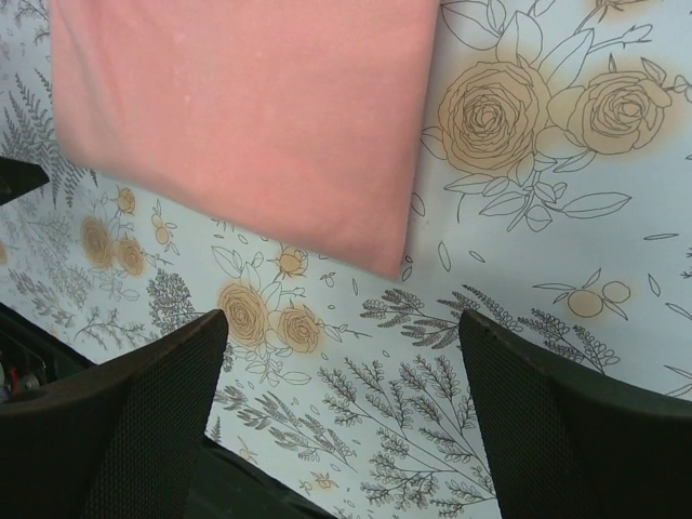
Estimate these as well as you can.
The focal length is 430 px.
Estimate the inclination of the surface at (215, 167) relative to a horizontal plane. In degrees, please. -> 10 degrees.
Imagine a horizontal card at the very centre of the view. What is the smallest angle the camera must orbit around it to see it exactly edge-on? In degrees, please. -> 56 degrees.
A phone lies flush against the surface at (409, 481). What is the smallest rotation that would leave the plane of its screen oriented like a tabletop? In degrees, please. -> 0 degrees.
